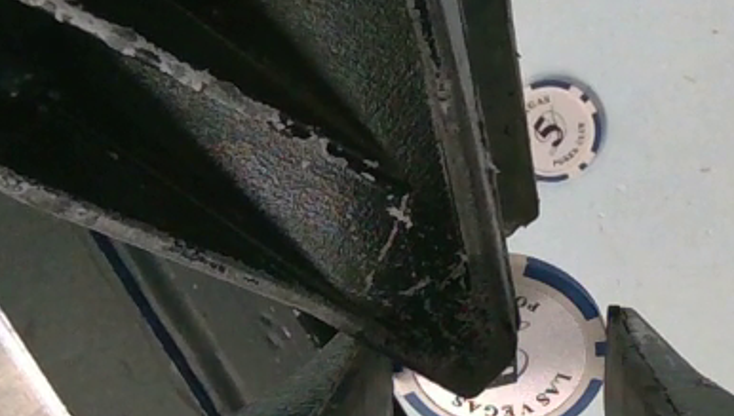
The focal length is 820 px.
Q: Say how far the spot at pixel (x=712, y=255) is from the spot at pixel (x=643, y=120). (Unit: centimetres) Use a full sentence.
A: Measured in 3D, the distance from the spot at pixel (x=712, y=255) to the spot at pixel (x=643, y=120) is 6.1cm.
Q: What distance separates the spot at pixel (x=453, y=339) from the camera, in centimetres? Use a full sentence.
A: The distance from the camera to the spot at pixel (x=453, y=339) is 11.7cm.
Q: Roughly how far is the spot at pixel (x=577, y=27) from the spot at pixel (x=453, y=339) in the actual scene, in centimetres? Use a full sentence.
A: distance from the spot at pixel (x=577, y=27) to the spot at pixel (x=453, y=339) is roughly 22.2cm
